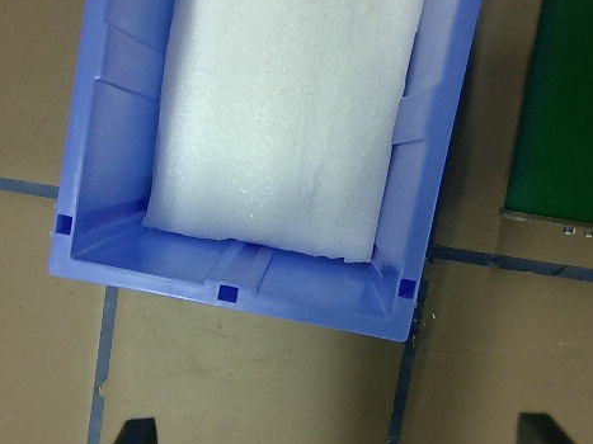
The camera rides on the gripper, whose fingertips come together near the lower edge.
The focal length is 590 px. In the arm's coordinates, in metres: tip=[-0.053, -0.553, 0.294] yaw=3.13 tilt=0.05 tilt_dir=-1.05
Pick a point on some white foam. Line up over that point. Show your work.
White foam: pixel (299, 4)
Going straight down, the gripper lands at: (319, 301)
Error right in the picture ≈ -0.008 m
Error up in the picture ≈ 0.189 m
Picture right, in the arm's axes = (cos(yaw), sin(yaw)) = (cos(3.13), sin(3.13)) = (-1.000, 0.012)
Picture up, in the arm's axes = (-sin(yaw), cos(yaw)) = (-0.012, -1.000)
Move = error right × picture right + error up × picture up = -0.008 × (-1.000, 0.012) + 0.189 × (-0.012, -1.000) = (0.006, -0.189) m
New position = tip + move = (-0.053, -0.553) + (0.006, -0.189) = (-0.047, -0.742) m
Distance to move = √(0.006² + (-0.189)²) = 0.189 m
Lined up already (within 0.02 m)? 0.189 ≥ 0.02, so no
